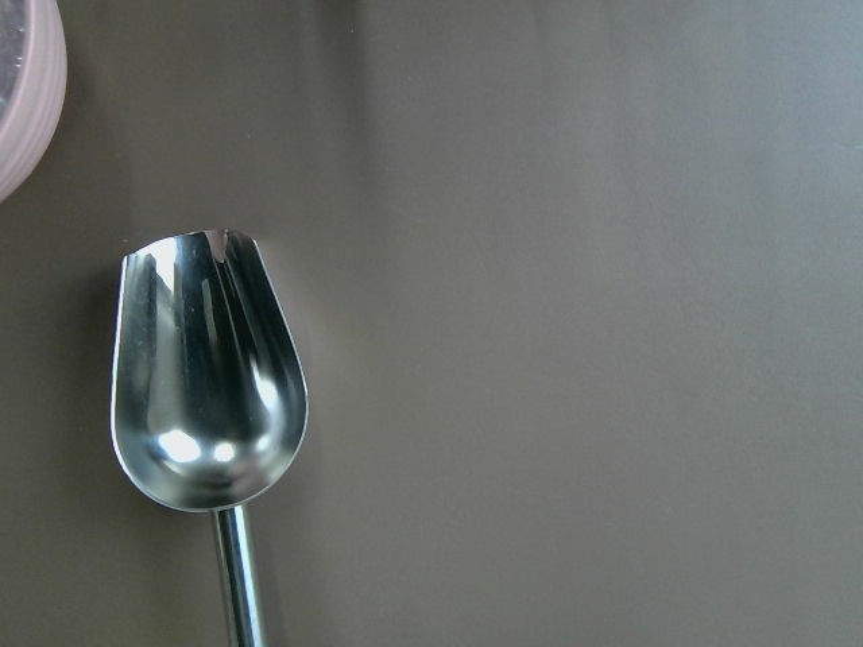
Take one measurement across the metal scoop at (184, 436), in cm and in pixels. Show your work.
Physical size ≈ 9.3 cm
Edge pixels: (110, 435), (302, 440)
Size in pixels = √((302 − 110)² + (440 − 435)²) = 192 px
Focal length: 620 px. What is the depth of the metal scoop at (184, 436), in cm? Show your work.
Depth = focal length × physical size / size in pixels = 620 × 9.3 / 192 = 30.0 cm
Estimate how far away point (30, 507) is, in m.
0.34
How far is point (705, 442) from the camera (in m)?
0.37
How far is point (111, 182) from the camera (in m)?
0.34
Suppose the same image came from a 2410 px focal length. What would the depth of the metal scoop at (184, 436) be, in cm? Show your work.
Depth = focal length × physical size / size in pixels = 2410 × 9.3 / 192 = 116.7 cm
